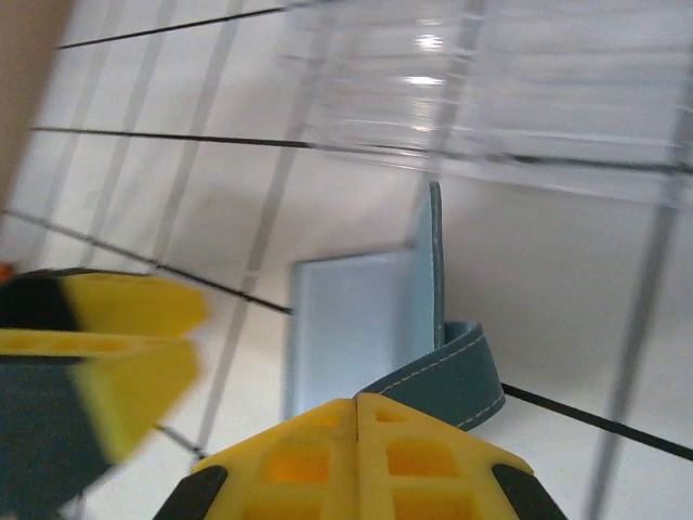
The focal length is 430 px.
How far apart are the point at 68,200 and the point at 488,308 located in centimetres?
41.0

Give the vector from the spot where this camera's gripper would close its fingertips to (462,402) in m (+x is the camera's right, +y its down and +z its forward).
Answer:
(0.034, 0.008, 0.037)

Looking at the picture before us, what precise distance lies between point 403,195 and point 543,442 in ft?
0.421

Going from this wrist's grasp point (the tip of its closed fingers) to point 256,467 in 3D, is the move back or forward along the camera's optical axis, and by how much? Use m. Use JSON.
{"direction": "back", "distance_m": 0.029}

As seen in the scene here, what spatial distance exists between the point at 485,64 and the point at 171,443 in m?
0.288

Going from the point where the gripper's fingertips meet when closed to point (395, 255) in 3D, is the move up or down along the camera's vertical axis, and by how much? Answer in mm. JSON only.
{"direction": "up", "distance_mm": 39}

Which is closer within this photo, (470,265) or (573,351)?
(573,351)

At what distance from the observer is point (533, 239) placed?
184mm

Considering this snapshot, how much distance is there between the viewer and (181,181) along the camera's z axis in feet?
1.062

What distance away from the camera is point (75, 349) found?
12.8 centimetres

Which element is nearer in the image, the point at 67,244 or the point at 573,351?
the point at 573,351

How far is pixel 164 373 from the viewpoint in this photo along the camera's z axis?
0.455 ft

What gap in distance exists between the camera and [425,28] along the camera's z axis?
234 millimetres

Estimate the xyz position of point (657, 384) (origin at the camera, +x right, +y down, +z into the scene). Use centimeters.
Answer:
(11.2, 4.3, 15.2)

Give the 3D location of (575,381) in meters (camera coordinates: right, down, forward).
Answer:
(0.089, 0.046, 0.166)

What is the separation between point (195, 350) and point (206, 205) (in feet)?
0.574

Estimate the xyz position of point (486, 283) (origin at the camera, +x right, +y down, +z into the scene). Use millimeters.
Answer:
(63, 8, 191)

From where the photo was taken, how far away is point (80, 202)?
40.0cm

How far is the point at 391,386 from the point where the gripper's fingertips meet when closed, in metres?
0.024

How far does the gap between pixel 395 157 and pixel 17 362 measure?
0.182 metres

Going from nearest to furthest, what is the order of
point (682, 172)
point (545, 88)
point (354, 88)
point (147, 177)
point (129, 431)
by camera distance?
point (129, 431)
point (682, 172)
point (545, 88)
point (354, 88)
point (147, 177)

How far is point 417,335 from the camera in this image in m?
0.195

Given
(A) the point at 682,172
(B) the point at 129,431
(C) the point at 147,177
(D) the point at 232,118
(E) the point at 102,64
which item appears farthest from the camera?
(E) the point at 102,64

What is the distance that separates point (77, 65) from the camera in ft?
1.524

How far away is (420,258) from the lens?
0.201m

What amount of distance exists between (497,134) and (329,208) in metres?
0.097

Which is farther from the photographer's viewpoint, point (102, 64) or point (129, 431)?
point (102, 64)
